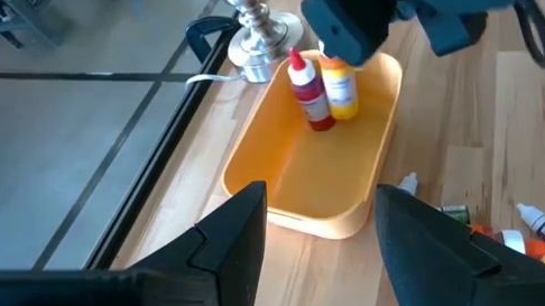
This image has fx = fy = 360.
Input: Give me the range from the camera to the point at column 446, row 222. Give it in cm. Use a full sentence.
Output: In this image, the depth of the point at column 446, row 222 is roughly 7.8 centimeters.
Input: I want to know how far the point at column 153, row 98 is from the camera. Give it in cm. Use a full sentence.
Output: The point at column 153, row 98 has a depth from the camera of 212.8 centimeters.
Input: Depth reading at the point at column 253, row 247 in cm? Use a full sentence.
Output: Along the camera's viewing axis, the point at column 253, row 247 is 8.6 centimeters out.
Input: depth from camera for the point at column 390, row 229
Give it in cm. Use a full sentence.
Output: Looking through the camera, the point at column 390, row 229 is about 9.2 centimeters away.
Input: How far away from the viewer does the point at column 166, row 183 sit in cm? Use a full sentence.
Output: The estimated depth of the point at column 166, row 183 from the camera is 51.6 centimeters.
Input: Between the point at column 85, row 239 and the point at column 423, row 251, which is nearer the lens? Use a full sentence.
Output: Between the point at column 423, row 251 and the point at column 85, row 239, the one that comes first in depth is the point at column 423, row 251.
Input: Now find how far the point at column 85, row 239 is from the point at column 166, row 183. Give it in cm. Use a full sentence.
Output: The point at column 166, row 183 and the point at column 85, row 239 sit about 140.1 centimeters from each other.
